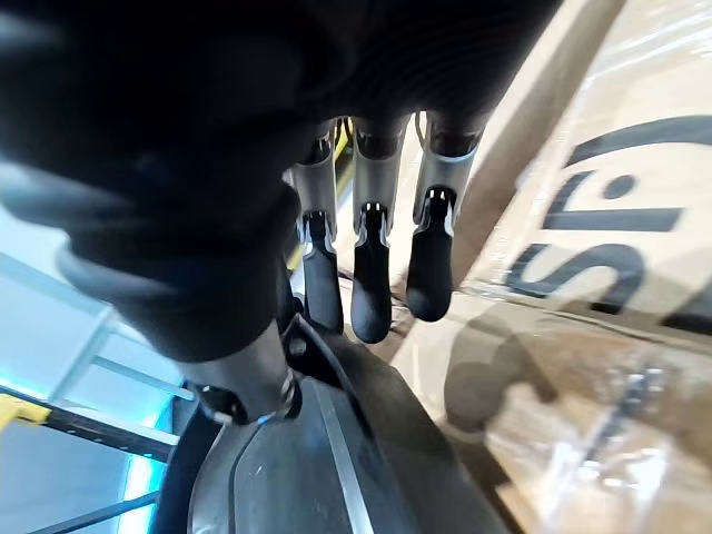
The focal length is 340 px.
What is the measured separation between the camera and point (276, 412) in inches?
3.94

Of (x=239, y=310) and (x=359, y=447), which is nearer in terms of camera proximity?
(x=239, y=310)

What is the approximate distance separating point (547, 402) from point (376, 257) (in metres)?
0.081

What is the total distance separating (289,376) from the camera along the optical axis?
10.1 cm

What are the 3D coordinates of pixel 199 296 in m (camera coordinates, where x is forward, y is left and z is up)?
(0.065, 0.028, -0.003)

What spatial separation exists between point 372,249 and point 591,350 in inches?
3.39

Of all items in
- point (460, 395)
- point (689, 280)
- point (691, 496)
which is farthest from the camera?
point (460, 395)

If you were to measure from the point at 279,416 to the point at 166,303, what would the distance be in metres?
0.059

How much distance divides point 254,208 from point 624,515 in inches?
4.92

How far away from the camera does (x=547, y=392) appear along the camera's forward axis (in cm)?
12.4

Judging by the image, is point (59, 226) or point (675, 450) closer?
point (59, 226)

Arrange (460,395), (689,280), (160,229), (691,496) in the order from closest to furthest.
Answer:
(160,229) → (691,496) → (689,280) → (460,395)

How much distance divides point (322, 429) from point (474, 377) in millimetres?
73

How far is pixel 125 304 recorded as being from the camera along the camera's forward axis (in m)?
0.063

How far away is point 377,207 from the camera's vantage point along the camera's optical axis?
5.27 inches

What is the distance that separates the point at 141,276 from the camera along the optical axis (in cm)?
6.0

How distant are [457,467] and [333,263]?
80mm

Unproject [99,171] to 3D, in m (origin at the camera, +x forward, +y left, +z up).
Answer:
(0.047, 0.035, 0.015)

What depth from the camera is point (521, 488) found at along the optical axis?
115mm

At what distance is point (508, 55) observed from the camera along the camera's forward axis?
6.5cm

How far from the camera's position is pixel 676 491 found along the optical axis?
0.281ft

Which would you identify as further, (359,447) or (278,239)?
(359,447)

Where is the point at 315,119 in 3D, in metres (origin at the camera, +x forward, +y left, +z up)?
(0.060, 0.006, 0.029)
